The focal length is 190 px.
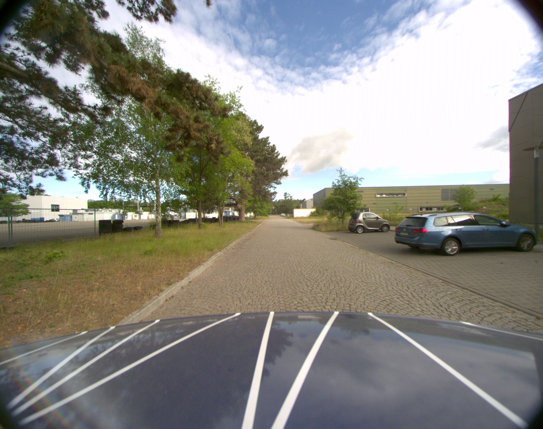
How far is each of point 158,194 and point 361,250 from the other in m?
11.3

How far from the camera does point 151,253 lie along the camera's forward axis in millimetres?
6137

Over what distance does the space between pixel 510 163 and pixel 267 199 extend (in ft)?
92.4

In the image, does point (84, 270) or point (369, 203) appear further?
point (369, 203)

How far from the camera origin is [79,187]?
8.64m

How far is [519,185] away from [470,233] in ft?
49.7

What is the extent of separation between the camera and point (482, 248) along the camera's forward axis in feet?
21.3

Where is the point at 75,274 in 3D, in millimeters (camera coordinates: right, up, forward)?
(-4677, -1382, 4520)

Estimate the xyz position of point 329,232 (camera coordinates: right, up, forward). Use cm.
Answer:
(489, -137, 1632)

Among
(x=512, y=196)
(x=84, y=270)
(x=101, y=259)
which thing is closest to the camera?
(x=84, y=270)

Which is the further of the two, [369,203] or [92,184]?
[369,203]

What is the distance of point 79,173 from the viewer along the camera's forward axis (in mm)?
7316

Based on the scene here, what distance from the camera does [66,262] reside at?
560 cm

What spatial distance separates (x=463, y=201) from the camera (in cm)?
5217

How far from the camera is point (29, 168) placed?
6.94 metres

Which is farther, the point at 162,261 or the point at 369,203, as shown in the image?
the point at 369,203

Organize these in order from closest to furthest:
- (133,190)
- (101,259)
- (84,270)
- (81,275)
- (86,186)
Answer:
(81,275) < (84,270) < (101,259) < (86,186) < (133,190)

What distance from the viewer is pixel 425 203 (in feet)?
225

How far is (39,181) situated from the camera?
7256mm

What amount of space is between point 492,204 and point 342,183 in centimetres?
6162

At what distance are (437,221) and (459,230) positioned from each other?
0.70 meters

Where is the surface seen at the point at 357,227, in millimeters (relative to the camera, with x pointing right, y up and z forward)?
(6231, -810, 13994)

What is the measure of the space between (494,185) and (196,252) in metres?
103
